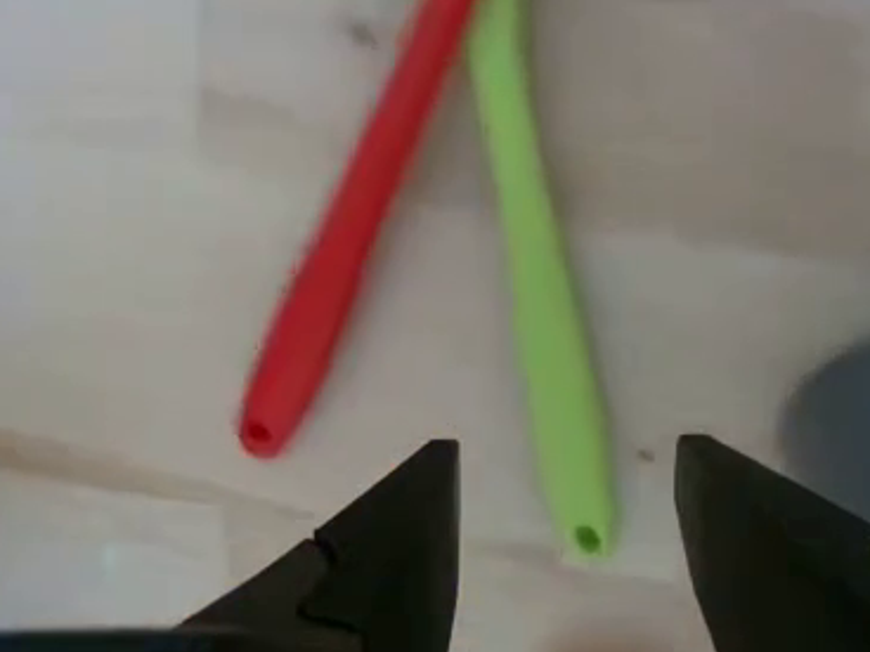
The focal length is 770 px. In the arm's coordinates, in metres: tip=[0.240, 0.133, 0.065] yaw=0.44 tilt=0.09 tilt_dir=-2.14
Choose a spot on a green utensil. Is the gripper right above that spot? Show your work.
Green utensil: pixel (533, 322)
Spot straight below the gripper: (559, 287)
Error right in the picture ~ -0.006 m
Error up in the picture ~ -0.008 m
Picture right, in the arm's axes = (cos(yaw), sin(yaw)) = (cos(0.44), sin(0.44)) = (0.905, 0.426)
Picture up, in the arm's axes = (-sin(yaw), cos(yaw)) = (-0.426, 0.905)
Move = error right * picture right + error up * picture up = -0.006 * (0.905, 0.426) + (-0.008) * (-0.426, 0.905) = (-0.002, -0.010) m
Goal = tip + move = (0.240, 0.133) + (-0.002, -0.010) = (0.238, 0.123) m
Distance to move = sqrt((-0.002)**2 + (-0.010)**2) = 0.010 m
Lined up (within 0.02 m)? 0.010 < 0.02, so yes
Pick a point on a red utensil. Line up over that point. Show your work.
Red utensil: pixel (372, 194)
Spot straight below the gripper: (559, 287)
Error right in the picture ~ -0.042 m
Error up in the picture ~ 0.022 m
Picture right, in the arm's axes = (cos(yaw), sin(yaw)) = (cos(0.44), sin(0.44)) = (0.905, 0.426)
Picture up, in the arm's axes = (-sin(yaw), cos(yaw)) = (-0.426, 0.905)
Move = error right * picture right + error up * picture up = -0.042 * (0.905, 0.426) + 0.022 * (-0.426, 0.905) = (-0.047, 0.002) m
Goal = tip + move = (0.240, 0.133) + (-0.047, 0.002) = (0.193, 0.135) m
Distance to move = sqrt((-0.047)**2 + 0.002**2) = 0.047 m
Lined up already (within 0.02 m)? 0.047 >= 0.02, so no
